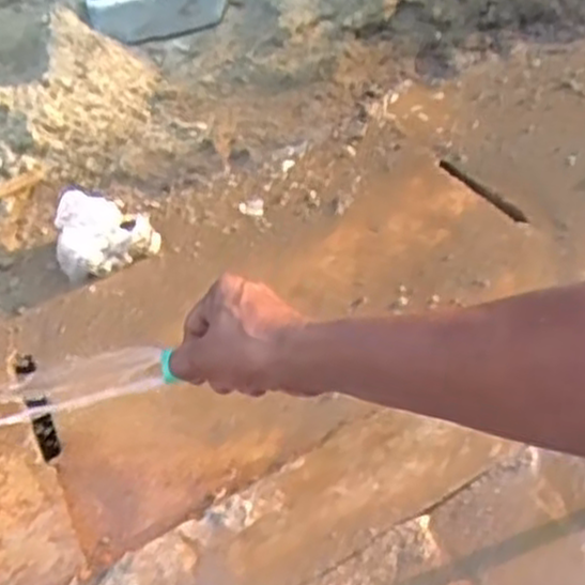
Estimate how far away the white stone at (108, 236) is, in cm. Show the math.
Endpoints: (56, 236), (160, 236)
True size: about 13.4 cm
Apparent size = 160 - 56 = 104 px
Focal length: about 810 px
Distance = focal length * true size / apparent size = 810 * 13.4 / 104 = 104.4 cm
